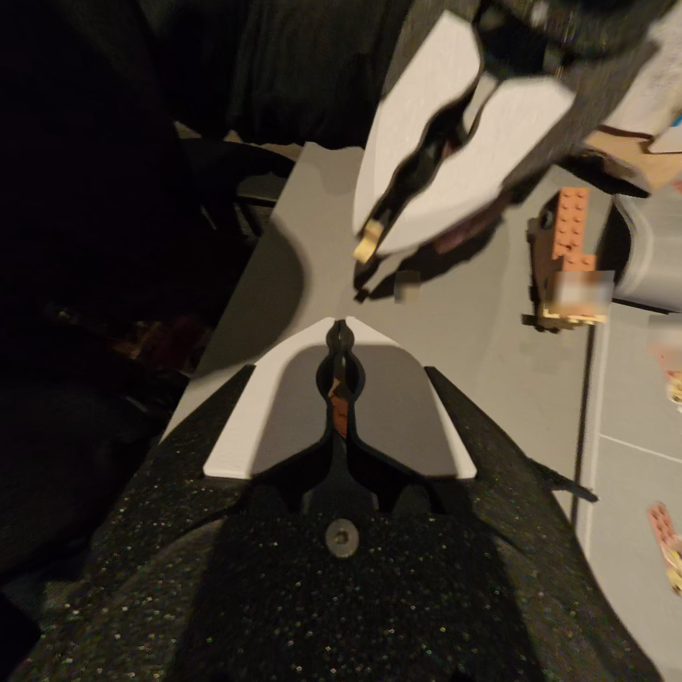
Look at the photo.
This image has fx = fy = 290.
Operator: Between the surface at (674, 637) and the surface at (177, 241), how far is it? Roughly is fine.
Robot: about 39 cm
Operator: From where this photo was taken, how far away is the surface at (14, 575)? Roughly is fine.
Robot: about 22 cm
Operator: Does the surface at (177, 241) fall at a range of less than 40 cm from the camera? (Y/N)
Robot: Y
